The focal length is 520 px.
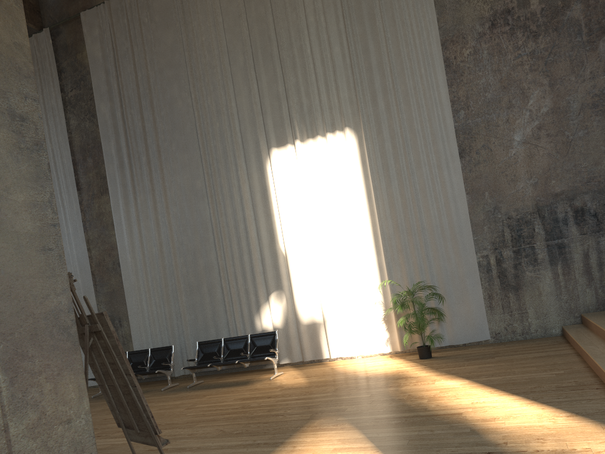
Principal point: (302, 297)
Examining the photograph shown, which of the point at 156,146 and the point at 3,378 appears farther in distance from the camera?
the point at 156,146

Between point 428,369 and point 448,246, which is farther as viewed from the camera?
point 448,246

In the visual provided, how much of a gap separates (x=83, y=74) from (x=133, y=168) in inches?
110

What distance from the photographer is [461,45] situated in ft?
30.4

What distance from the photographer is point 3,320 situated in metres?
2.83

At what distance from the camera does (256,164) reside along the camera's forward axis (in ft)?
35.0

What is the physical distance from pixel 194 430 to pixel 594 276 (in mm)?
6969

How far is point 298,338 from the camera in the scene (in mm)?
10638

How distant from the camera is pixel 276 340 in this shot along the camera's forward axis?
988 centimetres

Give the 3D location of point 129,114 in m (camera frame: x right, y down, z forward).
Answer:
(-3.90, -4.10, 11.69)

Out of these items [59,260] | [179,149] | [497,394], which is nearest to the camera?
[59,260]

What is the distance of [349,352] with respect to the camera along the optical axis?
33.5 feet

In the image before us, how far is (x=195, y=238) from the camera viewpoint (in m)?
11.3

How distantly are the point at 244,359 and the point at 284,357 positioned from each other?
39.8 inches

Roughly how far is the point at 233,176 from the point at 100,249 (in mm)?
3990

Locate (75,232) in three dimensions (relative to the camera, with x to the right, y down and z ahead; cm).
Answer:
(-545, -155, 1245)

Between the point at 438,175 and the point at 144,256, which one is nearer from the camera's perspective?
the point at 438,175

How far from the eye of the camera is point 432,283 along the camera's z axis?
376 inches

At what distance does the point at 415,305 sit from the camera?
9680 millimetres

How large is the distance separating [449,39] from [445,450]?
26.0 ft

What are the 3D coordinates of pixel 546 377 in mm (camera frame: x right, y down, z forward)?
(2875, 946, 6125)

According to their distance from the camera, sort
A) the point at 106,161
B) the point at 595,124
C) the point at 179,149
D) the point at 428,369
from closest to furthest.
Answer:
the point at 428,369
the point at 595,124
the point at 179,149
the point at 106,161

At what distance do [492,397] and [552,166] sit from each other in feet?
16.9
